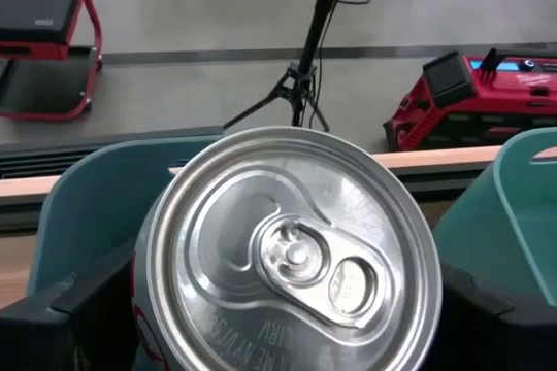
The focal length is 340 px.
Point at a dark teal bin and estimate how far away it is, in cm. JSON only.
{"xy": [104, 194], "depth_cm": 15.4}
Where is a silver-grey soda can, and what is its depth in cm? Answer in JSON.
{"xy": [287, 282], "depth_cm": 6.6}
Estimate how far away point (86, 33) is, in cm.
141.8
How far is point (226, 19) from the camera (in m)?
1.61
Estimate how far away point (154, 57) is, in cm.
147.0
